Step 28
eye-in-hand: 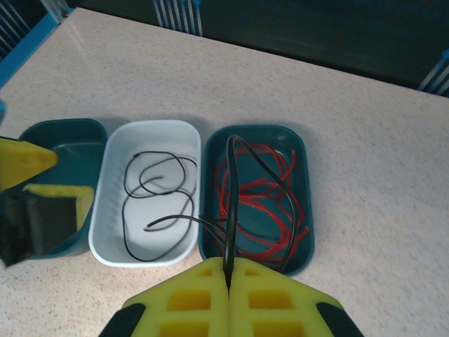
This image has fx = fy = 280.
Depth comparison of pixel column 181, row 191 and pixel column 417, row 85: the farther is pixel column 417, row 85.
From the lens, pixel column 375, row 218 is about 45.5cm away.
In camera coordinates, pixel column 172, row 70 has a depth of 62.0cm.
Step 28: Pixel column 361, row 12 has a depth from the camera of 48.3cm.
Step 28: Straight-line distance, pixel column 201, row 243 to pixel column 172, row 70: 41.3cm.
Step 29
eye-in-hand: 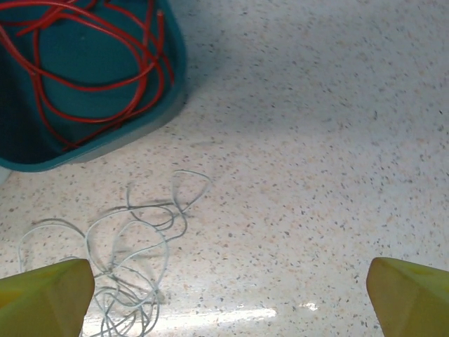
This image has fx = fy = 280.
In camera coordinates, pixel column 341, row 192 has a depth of 24.3cm.
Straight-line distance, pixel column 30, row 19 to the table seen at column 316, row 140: 28.8cm.
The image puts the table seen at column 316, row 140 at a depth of 24.6cm.
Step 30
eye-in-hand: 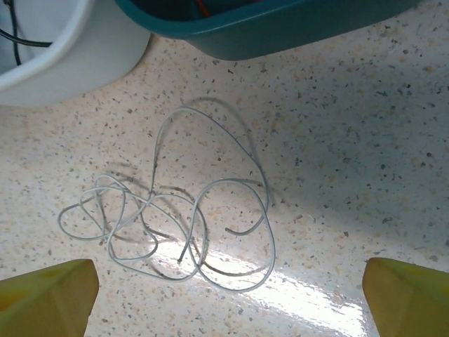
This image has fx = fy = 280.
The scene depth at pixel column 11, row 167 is 23.8cm.
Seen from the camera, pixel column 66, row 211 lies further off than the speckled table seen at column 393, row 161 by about 7.7cm.
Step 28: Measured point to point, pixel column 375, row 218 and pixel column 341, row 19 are 36.7cm apart.
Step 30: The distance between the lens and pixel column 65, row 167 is 21.7cm.
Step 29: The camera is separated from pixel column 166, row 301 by 24.3cm.
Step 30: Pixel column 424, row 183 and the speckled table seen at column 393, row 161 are 1.7cm apart.
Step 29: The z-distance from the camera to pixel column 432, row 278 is 7.4cm.
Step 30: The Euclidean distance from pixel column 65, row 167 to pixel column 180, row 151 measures 10.4cm.
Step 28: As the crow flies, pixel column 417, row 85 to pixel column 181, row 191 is 52.5cm.
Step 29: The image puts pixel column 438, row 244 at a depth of 23.8cm.
